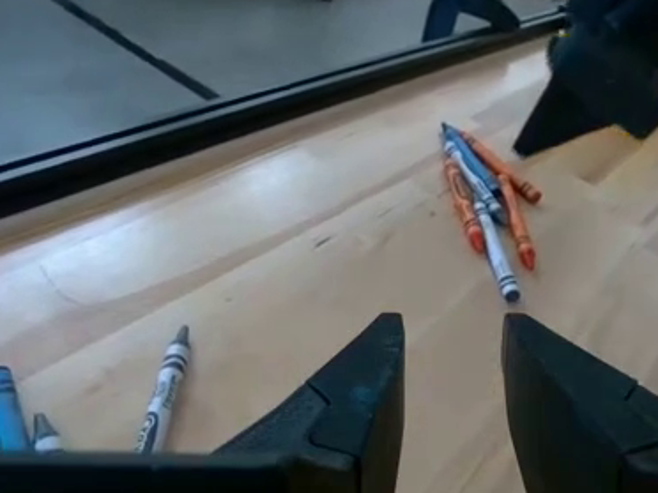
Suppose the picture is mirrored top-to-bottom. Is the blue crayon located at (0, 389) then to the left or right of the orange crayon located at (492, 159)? left
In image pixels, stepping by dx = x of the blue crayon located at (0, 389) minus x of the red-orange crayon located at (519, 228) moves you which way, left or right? left
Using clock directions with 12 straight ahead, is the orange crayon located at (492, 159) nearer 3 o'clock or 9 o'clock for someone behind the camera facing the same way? 3 o'clock
